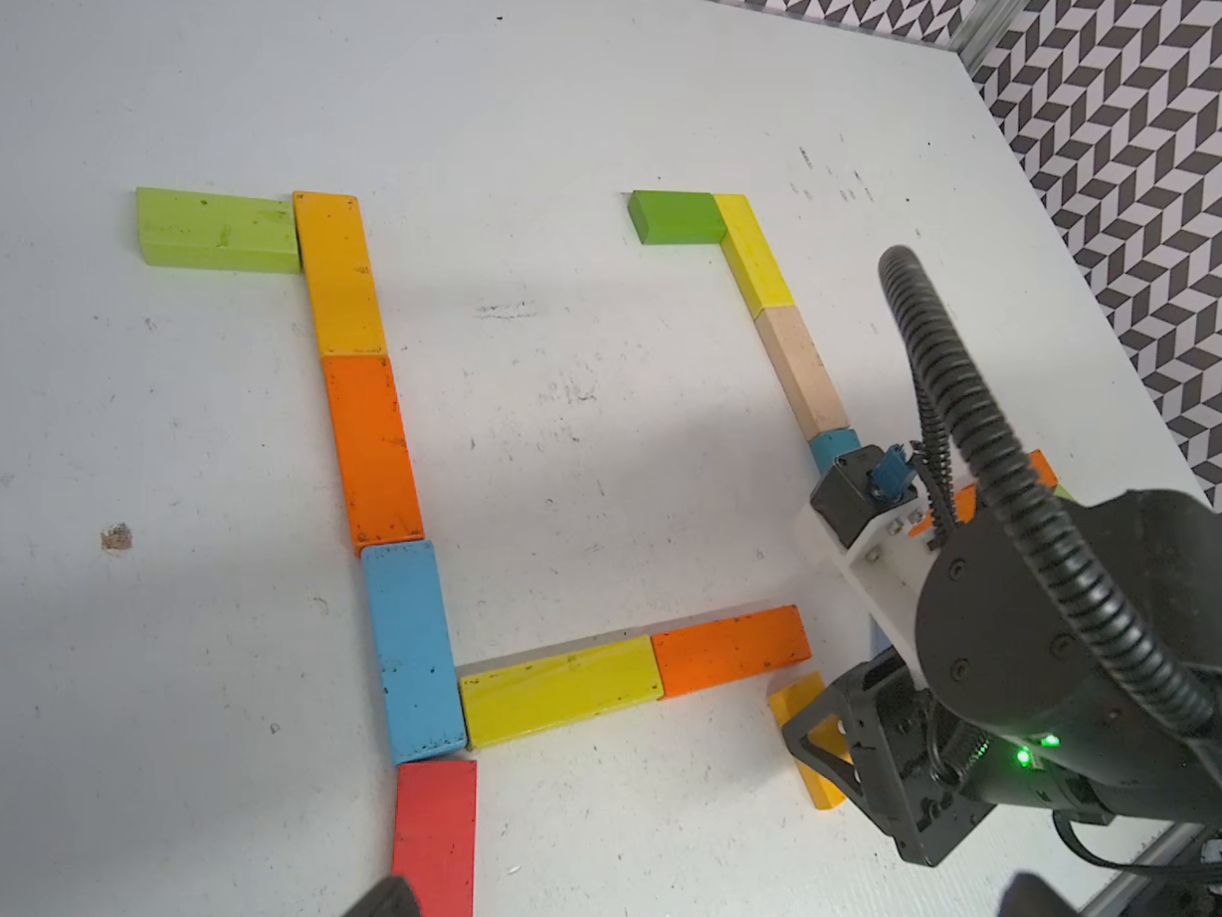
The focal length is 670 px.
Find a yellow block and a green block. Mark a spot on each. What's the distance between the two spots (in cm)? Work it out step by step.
Yellow block: pixel (519, 699), depth ~ 29.2 cm
Green block: pixel (201, 230), depth ~ 30.8 cm
Difference in the image plane ~ 24.9 cm
Depth difference = 30.8 - 29.2 = 1.6 cm
Distance = sqrt(difference in the image plane**2 + depth difference**2) = sqrt(24.9**2 + 1.6**2) = 25.0 cm
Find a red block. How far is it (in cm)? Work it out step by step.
Position in the image: (434, 856)
Edges: (394, 849), (474, 852)
Size in the image = sqrt((474 - 394)**2 + (852 - 849)**2) = 80 px
Actual size ~ 3.0 cm
Depth = focal length * actual size / size in the image = 670 * 3.0 / 80 = 25.1 cm
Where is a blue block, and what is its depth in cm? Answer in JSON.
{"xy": [400, 566], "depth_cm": 29.0}
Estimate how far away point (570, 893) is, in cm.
28.4
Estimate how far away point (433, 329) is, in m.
0.354
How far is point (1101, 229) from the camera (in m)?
0.711
